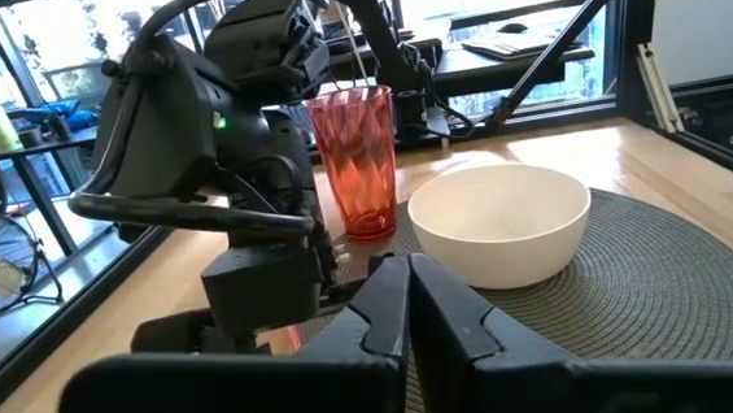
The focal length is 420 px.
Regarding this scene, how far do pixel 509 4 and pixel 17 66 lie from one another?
3425 millimetres

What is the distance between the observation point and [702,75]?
728mm

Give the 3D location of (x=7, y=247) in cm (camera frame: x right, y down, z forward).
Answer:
(-166.4, 18.9, 192.1)

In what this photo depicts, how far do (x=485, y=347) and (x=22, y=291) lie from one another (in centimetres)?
249.5

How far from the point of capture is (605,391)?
0.034m

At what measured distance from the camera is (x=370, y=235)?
47.6cm

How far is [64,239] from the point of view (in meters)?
2.314

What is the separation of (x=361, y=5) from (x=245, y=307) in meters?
0.421

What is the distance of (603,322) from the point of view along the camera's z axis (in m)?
0.299

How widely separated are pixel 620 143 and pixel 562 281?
1.176 feet

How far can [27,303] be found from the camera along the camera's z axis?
1937mm

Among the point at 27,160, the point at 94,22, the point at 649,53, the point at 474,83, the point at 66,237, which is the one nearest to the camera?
the point at 649,53

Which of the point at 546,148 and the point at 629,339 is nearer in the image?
the point at 629,339

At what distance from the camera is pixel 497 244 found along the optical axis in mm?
313

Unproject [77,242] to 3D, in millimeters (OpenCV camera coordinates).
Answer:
(-1718, 211, 2468)

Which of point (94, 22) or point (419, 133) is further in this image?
point (94, 22)

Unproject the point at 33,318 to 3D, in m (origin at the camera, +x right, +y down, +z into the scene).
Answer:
(-1.441, 0.485, 1.797)

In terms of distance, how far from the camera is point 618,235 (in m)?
0.394

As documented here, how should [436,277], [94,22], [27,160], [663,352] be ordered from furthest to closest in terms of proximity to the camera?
1. [94,22]
2. [27,160]
3. [663,352]
4. [436,277]

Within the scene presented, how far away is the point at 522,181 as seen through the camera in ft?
1.413

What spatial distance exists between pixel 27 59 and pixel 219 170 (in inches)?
145.75

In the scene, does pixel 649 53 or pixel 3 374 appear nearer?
pixel 3 374

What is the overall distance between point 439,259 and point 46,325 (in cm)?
39.5
